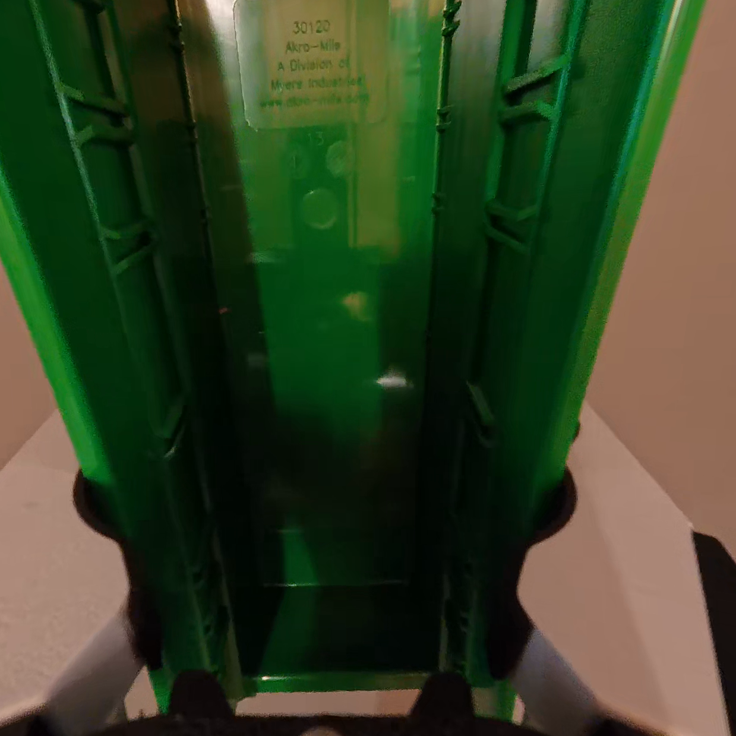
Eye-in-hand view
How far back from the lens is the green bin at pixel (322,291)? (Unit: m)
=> 0.158 meters
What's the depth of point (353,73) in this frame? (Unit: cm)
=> 14.1 centimeters
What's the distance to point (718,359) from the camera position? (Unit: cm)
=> 24.8 centimeters
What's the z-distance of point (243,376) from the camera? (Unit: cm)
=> 16.4 centimeters
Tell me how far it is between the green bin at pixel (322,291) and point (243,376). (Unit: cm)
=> 4.0 centimeters
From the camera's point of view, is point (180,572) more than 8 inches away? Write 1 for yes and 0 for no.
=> 0
